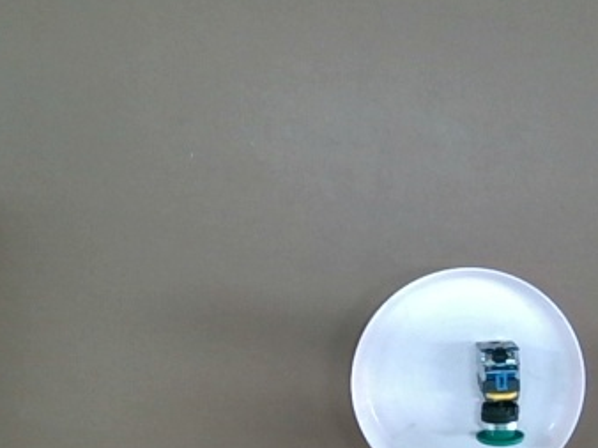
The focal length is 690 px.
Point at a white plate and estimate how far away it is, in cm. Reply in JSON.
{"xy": [418, 401], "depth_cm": 55.8}
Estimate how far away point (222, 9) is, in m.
0.53
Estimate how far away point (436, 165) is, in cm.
54.4
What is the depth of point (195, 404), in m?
0.57
